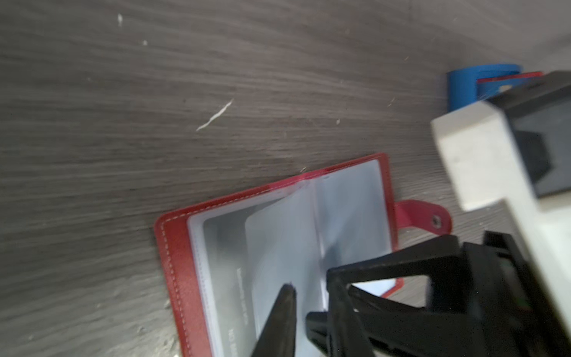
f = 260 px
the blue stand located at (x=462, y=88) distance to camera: 22.3 centimeters
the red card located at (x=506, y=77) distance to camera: 21.0 centimeters
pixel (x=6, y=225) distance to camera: 10.5 centimeters
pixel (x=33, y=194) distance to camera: 10.7 centimeters
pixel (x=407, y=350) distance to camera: 9.3 centimeters
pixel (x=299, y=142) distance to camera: 16.0 centimeters
